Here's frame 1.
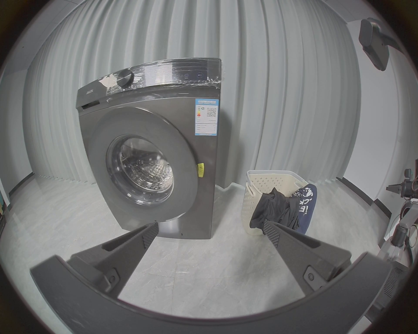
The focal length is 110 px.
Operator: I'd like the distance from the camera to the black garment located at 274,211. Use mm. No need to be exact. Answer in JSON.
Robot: {"result_mm": 432}
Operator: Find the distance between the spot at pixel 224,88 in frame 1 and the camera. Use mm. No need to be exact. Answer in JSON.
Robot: {"result_mm": 737}
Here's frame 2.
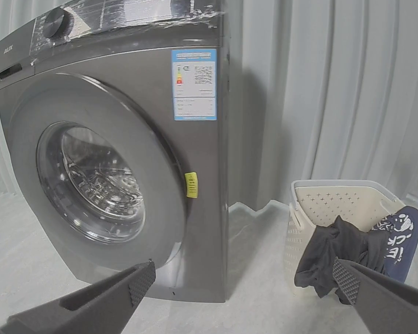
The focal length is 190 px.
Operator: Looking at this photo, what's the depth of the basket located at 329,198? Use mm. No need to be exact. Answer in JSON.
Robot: {"result_mm": 609}
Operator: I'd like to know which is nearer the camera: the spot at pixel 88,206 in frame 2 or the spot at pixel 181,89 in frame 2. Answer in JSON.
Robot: {"result": "spot at pixel 181,89 in frame 2"}
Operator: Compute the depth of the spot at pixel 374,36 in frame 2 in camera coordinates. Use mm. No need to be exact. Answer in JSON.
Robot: {"result_mm": 586}
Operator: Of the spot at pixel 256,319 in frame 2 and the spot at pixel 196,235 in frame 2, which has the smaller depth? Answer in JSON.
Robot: {"result": "spot at pixel 196,235 in frame 2"}
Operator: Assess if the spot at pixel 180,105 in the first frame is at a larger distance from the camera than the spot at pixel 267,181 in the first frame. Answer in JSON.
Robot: {"result": false}
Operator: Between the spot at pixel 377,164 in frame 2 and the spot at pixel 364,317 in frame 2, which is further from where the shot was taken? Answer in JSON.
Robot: {"result": "spot at pixel 377,164 in frame 2"}
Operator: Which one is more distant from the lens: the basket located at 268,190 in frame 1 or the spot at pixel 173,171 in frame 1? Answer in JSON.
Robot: {"result": "basket located at 268,190 in frame 1"}
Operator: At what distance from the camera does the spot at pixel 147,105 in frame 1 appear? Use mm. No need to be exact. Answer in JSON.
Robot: {"result_mm": 290}
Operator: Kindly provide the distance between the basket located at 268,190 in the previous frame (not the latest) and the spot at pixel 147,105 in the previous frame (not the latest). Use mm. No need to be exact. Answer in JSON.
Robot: {"result_mm": 841}
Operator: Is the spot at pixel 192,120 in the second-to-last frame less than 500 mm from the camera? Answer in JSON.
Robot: {"result": true}
